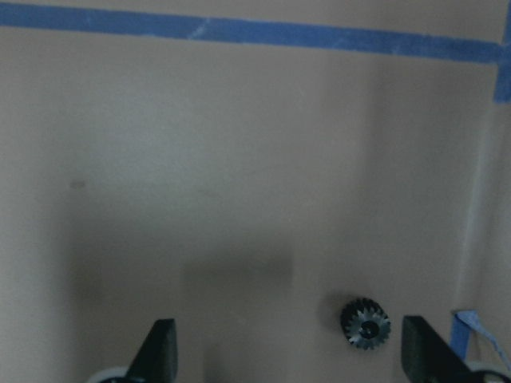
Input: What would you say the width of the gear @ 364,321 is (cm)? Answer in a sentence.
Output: I'd estimate 2 cm.
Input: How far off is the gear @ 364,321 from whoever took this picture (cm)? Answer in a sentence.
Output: That's 19 cm.
